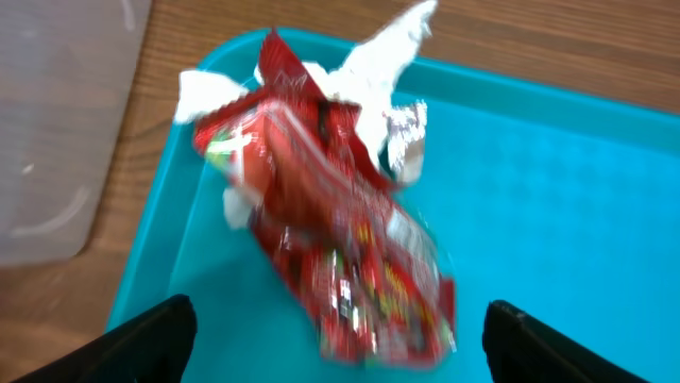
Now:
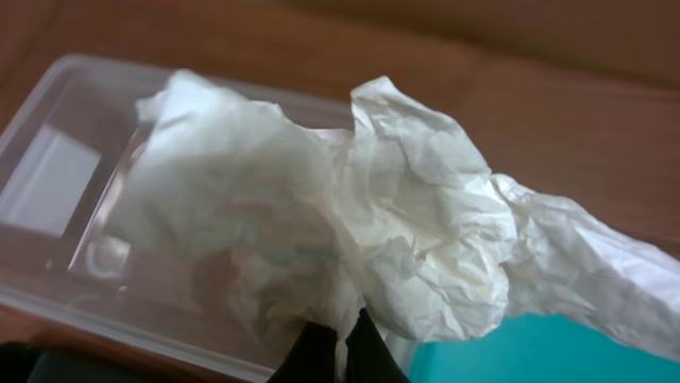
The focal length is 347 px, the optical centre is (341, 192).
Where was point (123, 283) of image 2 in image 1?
out of view
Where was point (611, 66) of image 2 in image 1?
out of view
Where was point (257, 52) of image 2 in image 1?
out of view
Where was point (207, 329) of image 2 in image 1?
out of view
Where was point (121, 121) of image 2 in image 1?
out of view
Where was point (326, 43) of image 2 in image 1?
out of view
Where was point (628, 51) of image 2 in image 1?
out of view
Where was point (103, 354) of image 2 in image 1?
out of view
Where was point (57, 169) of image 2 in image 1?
out of view
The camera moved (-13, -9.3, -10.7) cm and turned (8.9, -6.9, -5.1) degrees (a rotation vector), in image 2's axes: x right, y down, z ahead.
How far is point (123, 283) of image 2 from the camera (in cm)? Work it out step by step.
Same point in image 1: out of view, so can't triangulate
Estimated depth ≈ 32.1 cm
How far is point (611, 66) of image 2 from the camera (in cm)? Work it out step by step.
Same point in image 1: out of view, so can't triangulate
Estimated depth ≈ 35.5 cm
